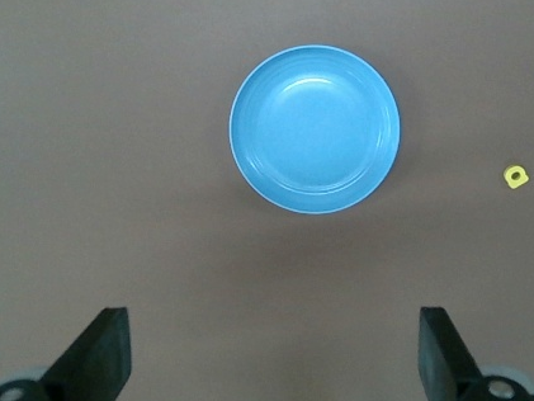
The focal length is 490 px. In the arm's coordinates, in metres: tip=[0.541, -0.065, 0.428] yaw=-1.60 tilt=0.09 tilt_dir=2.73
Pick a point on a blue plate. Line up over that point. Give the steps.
Blue plate: pixel (316, 114)
Spot straight below the gripper: (310, 122)
Error right in the picture ≈ 0.008 m
Error up in the picture ≈ 0.009 m
Picture right, in the arm's axes = (cos(yaw), sin(yaw)) = (cos(-1.60), sin(-1.60)) = (-0.029, -1.000)
Picture up, in the arm's axes = (-sin(yaw), cos(yaw)) = (1.000, -0.029)
Move = error right · picture right + error up · picture up = 0.008 · (-0.029, -1.000) + 0.009 · (1.000, -0.029) = (0.009, -0.008) m
Target = tip + move = (0.541, -0.065) + (0.009, -0.008) = (0.550, -0.073) m
Length of the move = √(0.009² + (-0.008)²) = 0.012 m
Lined up to begin with (within 0.02 m)? 0.012 < 0.02, so yes
